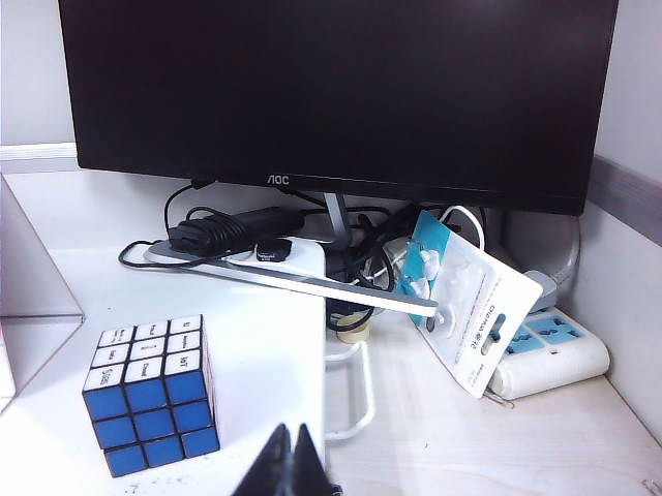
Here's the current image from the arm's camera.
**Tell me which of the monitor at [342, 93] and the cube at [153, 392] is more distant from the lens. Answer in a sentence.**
Depth comparison of the monitor at [342, 93] and the cube at [153, 392]: the farther is the monitor.

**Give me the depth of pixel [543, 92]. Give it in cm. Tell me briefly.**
The distance from the camera to pixel [543, 92] is 35.7 cm.

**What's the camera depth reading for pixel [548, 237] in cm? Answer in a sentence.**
The estimated depth of pixel [548, 237] from the camera is 48.7 cm.

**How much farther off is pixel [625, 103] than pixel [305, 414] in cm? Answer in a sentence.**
The depth of pixel [625, 103] exceeds that of pixel [305, 414] by 7.9 cm.

